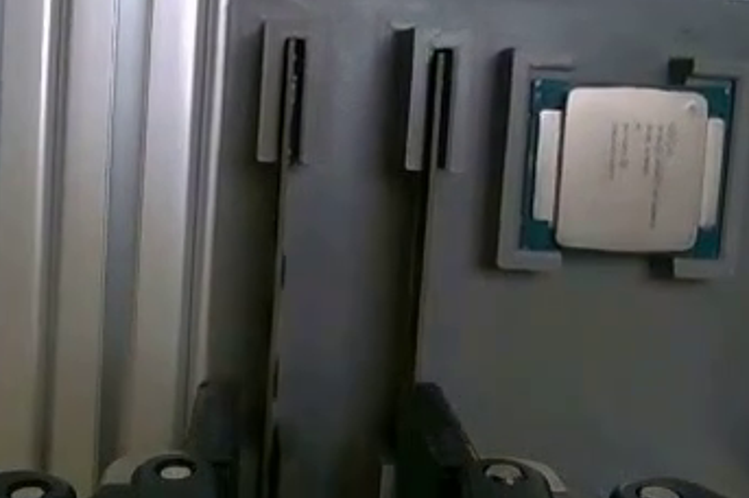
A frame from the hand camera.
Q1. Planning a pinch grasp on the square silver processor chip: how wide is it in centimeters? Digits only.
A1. 3.8

